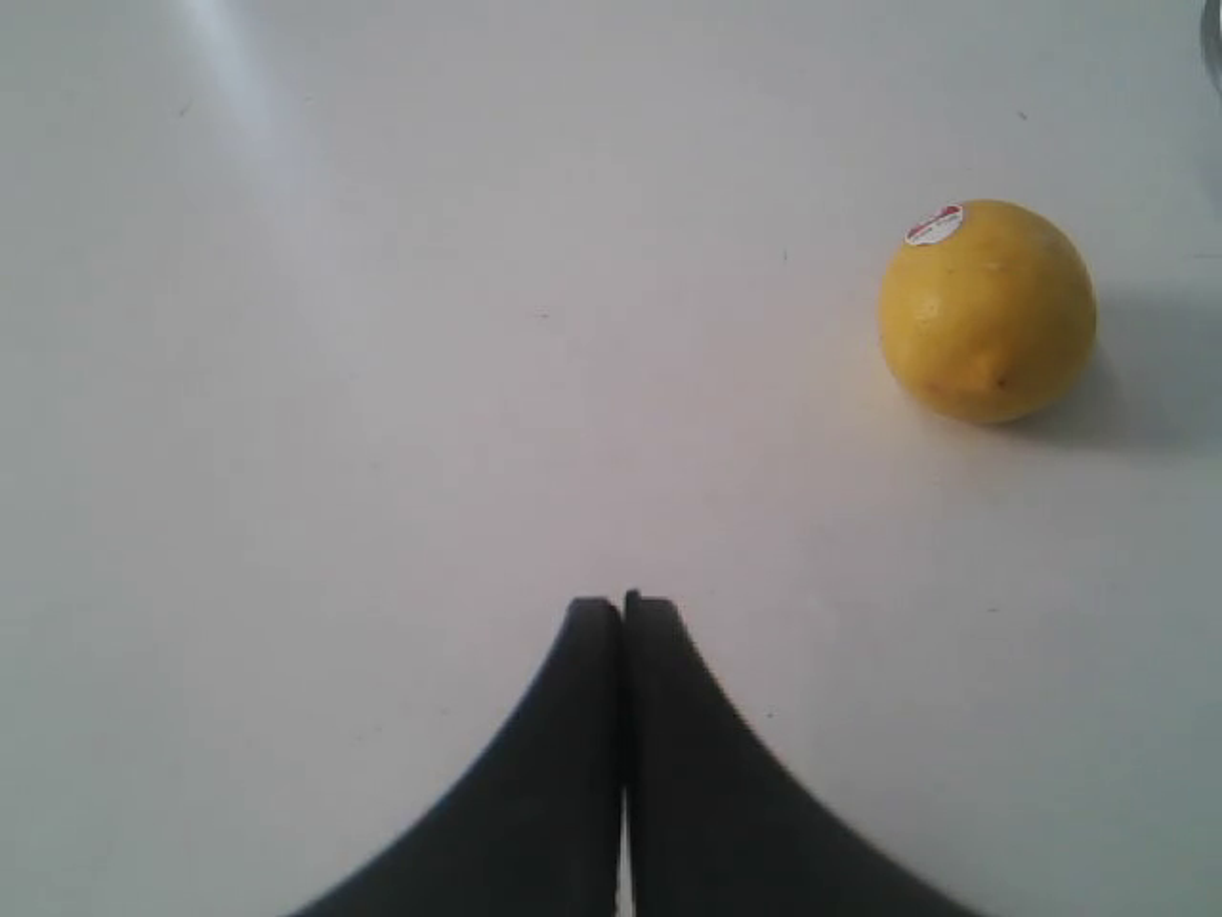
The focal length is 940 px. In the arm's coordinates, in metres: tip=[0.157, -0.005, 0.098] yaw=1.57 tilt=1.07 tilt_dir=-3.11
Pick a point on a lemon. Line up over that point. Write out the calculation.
Lemon: at (986, 300)
Where the gripper would land: (644, 893)
Gap right in the picture ≈ 0.090 m
Gap up in the picture ≈ 0.121 m
Picture right, in the arm's axes = (cos(yaw), sin(yaw)) = (cos(1.57), sin(1.57)) = (0.001, 1.000)
Picture up, in the arm's axes = (-sin(yaw), cos(yaw)) = (-1.000, 0.001)
Move = gap right × picture right + gap up × picture up = 0.090 × (0.001, 1.000) + 0.121 × (-1.000, 0.001) = (-0.121, 0.090) m
New position = tip + move = (0.157, -0.005) + (-0.121, 0.090) = (0.036, 0.085) m
Distance to move = √((-0.121)² + 0.090²) = 0.151 m
Already lined up (within 0.02 m)? 0.151 ≥ 0.02, so no
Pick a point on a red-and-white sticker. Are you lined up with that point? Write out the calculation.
Red-and-white sticker: at (936, 228)
Where the gripper would land: (644, 893)
Gap right in the picture ≈ 0.085 m
Gap up in the picture ≈ 0.151 m
Picture right, in the arm's axes = (cos(yaw), sin(yaw)) = (cos(1.57), sin(1.57)) = (0.001, 1.000)
Picture up, in the arm's axes = (-sin(yaw), cos(yaw)) = (-1.000, 0.001)
Move = gap right × picture right + gap up × picture up = 0.085 × (0.001, 1.000) + 0.151 × (-1.000, 0.001) = (-0.151, 0.085) m
New position = tip + move = (0.157, -0.005) + (-0.151, 0.085) = (0.006, 0.080) m
Distance to move = √((-0.151)² + 0.085²) = 0.173 m
Lined up (within 0.02 m)? 0.173 ≥ 0.02, so no
